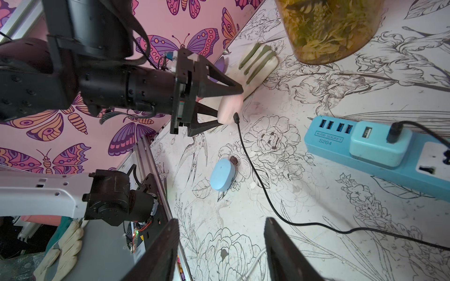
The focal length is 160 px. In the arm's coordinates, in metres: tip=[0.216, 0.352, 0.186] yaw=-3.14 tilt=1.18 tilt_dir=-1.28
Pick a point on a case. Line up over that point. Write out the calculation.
Case: pixel (230, 109)
Going straight down, the gripper lands at: (295, 246)
Offset right in the image ≈ -0.029 m
Offset up in the image ≈ 0.161 m
Image right, in the arm's axes = (cos(yaw), sin(yaw)) = (cos(-3.14), sin(-3.14)) = (-1.000, -0.002)
Image up, in the arm's axes = (-sin(yaw), cos(yaw)) = (0.002, -1.000)
Move = offset right · image right + offset up · image up = -0.029 · (-1.000, -0.002) + 0.161 · (0.002, -1.000) = (0.029, -0.161) m
Goal = tip + move = (0.216, 0.352) + (0.029, -0.161) = (0.245, 0.191) m
Distance to move = √(0.029² + (-0.161)²) = 0.164 m
Lined up before the move (within 0.02 m)? 0.164 ≥ 0.02, so no
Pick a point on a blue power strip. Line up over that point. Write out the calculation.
Blue power strip: pixel (328, 146)
Going straight down, the gripper lands at: (295, 246)
Offset right in the image ≈ 0.077 m
Offset up in the image ≈ 0.103 m
Image right, in the arm's axes = (cos(yaw), sin(yaw)) = (cos(-3.14), sin(-3.14)) = (-1.000, -0.002)
Image up, in the arm's axes = (-sin(yaw), cos(yaw)) = (0.002, -1.000)
Move = offset right · image right + offset up · image up = 0.077 · (-1.000, -0.002) + 0.103 · (0.002, -1.000) = (-0.077, -0.103) m
Goal = tip + move = (0.216, 0.352) + (-0.077, -0.103) = (0.139, 0.249) m
Distance to move = √((-0.077)² + (-0.103)²) = 0.129 m
Lined up before the move (within 0.02 m)? 0.129 ≥ 0.02, so no
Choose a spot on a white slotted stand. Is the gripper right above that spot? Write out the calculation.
White slotted stand: pixel (258, 63)
Going straight down, the gripper lands at: (295, 246)
Offset right in the image ≈ 0.008 m (measured parallel to the ground, though from here the point appears left of the landing spot)
Offset up in the image ≈ 0.362 m
Image right, in the arm's axes = (cos(yaw), sin(yaw)) = (cos(-3.14), sin(-3.14)) = (-1.000, -0.002)
Image up, in the arm's axes = (-sin(yaw), cos(yaw)) = (0.002, -1.000)
Move = offset right · image right + offset up · image up = 0.008 · (-1.000, -0.002) + 0.362 · (0.002, -1.000) = (-0.007, -0.362) m
Goal = tip + move = (0.216, 0.352) + (-0.007, -0.362) = (0.209, -0.010) m
Distance to move = √((-0.007)² + (-0.362)²) = 0.362 m
Lined up (within 0.02 m)? 0.362 ≥ 0.02, so no
